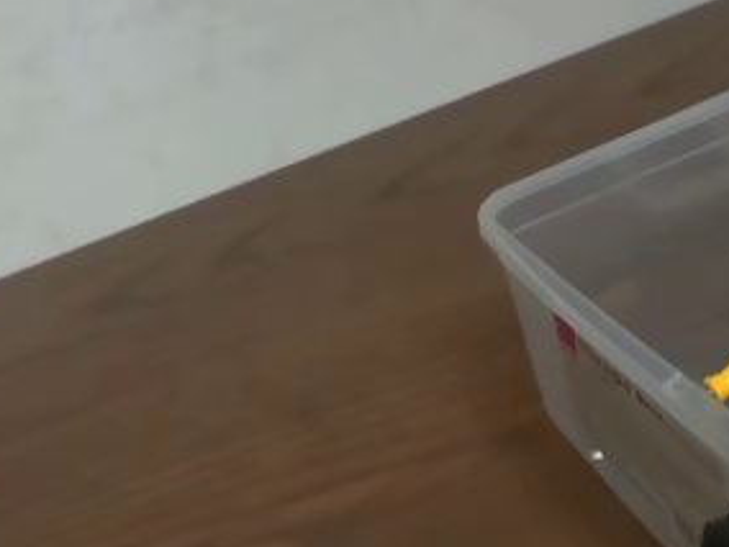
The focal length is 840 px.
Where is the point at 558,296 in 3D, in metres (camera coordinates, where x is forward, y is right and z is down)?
(0.263, 0.059, 0.007)

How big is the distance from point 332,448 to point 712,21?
1.592 feet

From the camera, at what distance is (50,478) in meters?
0.394

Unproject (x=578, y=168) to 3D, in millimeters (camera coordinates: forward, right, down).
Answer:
(312, 78, -39)

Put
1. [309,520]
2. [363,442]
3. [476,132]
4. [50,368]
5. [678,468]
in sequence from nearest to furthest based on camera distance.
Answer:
1. [678,468]
2. [309,520]
3. [363,442]
4. [50,368]
5. [476,132]

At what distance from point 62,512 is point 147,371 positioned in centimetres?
9.8

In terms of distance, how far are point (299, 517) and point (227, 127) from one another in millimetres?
342

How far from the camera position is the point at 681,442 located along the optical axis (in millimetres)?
222

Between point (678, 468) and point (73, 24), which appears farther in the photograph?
point (73, 24)

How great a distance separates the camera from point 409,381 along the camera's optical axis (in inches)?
15.39

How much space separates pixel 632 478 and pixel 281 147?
1.317ft

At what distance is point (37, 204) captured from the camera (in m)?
0.581

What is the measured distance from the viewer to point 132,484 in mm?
378

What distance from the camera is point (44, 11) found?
528 millimetres

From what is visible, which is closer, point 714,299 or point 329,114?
point 714,299

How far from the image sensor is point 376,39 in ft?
1.998

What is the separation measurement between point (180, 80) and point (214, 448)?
29.5 cm

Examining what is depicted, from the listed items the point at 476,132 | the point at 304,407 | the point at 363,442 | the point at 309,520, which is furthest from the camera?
the point at 476,132

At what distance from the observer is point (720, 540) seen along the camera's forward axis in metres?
0.088

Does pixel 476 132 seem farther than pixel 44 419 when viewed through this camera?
Yes

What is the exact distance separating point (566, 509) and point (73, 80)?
0.424 metres

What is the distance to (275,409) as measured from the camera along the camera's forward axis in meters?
0.398

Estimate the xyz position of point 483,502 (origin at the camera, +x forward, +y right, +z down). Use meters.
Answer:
(0.323, 0.044, 0.087)
